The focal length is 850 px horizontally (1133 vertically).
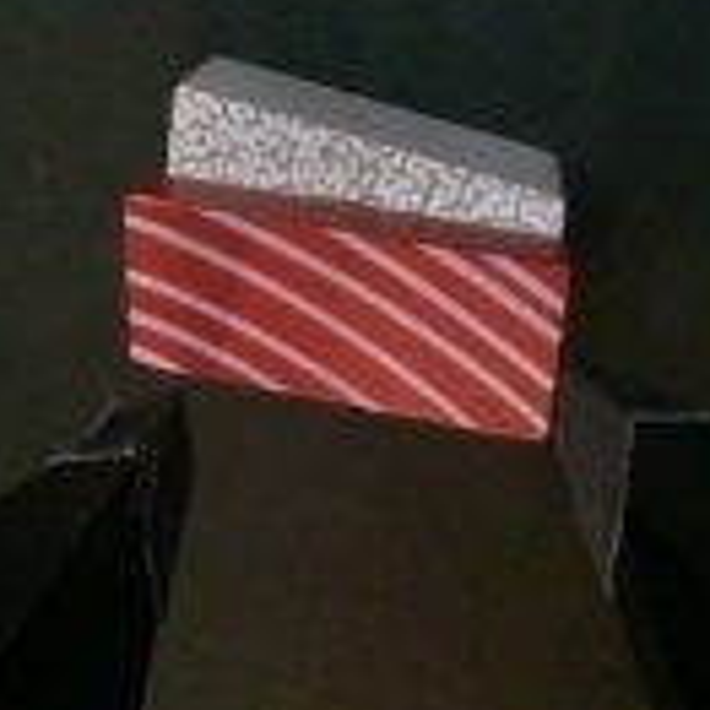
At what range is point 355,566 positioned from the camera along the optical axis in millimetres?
182

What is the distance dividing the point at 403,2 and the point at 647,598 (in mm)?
80

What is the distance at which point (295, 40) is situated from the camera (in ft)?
0.486

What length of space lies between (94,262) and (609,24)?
0.103 metres

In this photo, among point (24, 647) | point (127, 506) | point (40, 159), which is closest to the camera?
point (24, 647)

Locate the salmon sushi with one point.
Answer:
(355, 322)

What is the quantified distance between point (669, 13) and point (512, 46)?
0.025 meters

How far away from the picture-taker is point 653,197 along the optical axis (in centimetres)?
14.4

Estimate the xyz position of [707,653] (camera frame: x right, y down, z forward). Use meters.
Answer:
(0.047, 0.030, 0.116)

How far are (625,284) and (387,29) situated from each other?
0.053 m

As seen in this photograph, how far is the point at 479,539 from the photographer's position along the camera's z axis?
174 millimetres

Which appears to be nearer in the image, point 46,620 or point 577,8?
point 46,620

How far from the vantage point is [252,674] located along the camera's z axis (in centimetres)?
19.6

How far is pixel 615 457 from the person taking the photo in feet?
0.405

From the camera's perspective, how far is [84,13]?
0.154 m

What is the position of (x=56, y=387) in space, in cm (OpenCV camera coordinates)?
(-6.4, 0.5, 18.2)

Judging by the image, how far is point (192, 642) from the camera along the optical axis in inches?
7.77
